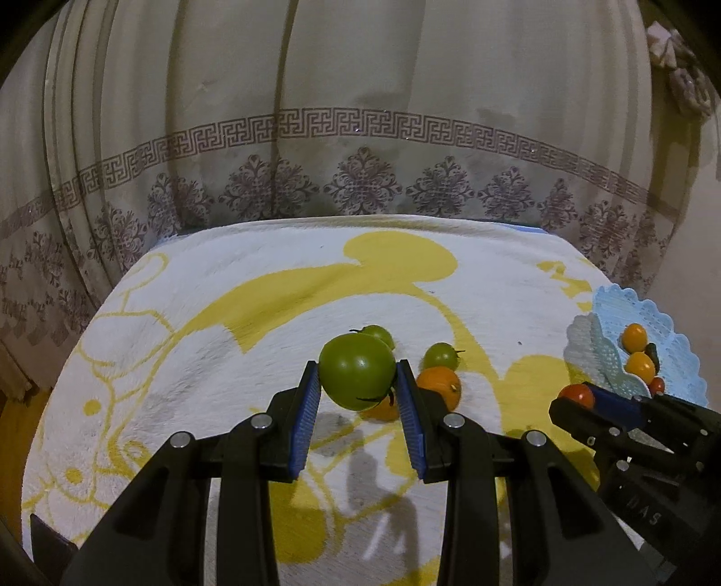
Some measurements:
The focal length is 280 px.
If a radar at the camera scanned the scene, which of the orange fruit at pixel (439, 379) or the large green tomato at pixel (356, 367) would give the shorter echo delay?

the large green tomato

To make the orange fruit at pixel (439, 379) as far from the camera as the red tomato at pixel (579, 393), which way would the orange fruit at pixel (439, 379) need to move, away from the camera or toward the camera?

toward the camera

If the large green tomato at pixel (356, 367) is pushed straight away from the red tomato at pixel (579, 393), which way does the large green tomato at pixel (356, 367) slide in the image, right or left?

left

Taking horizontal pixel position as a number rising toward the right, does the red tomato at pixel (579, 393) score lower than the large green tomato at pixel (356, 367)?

no

